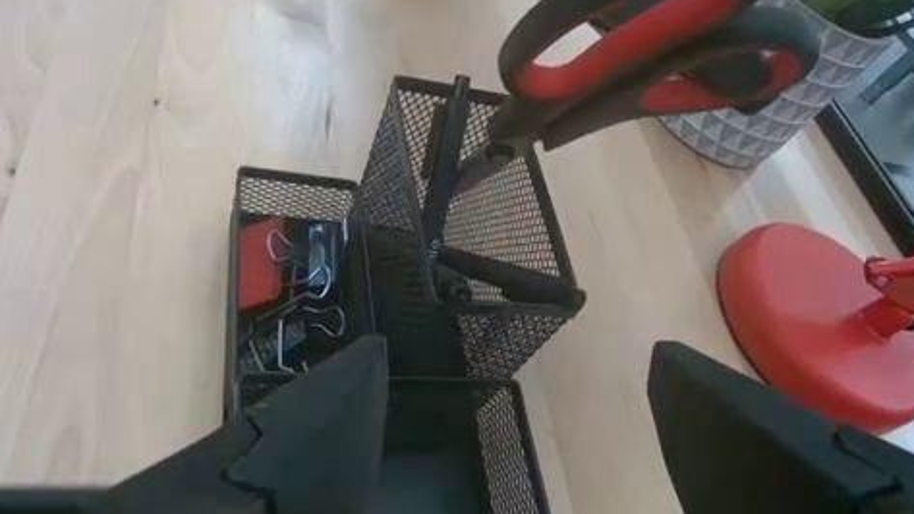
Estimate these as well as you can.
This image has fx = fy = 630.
A scan reads the image's pixels row by row starting from the bottom. Which does it reach first, the scissors or the red desk lamp? Return JSON.
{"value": "the red desk lamp"}
If this photo were placed immediately to the left of another photo, would the scissors be closer to the join than to this photo's outer edge? Return JSON.
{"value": "yes"}
A helper must lay a rope straight from the camera to one object. Which requires the longest rope, the red desk lamp or the scissors? Return JSON.
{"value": "the red desk lamp"}
If a level laser beam moves downward across the image from its top, which of the scissors or the red desk lamp does it cross first? Return JSON.
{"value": "the scissors"}
Which of the red desk lamp or the scissors could a straight wire from the camera reach using the shorter length? Return JSON.
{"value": "the scissors"}
Suppose the left side of the image were blacked out. Would the scissors be hidden? Return JSON.
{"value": "no"}
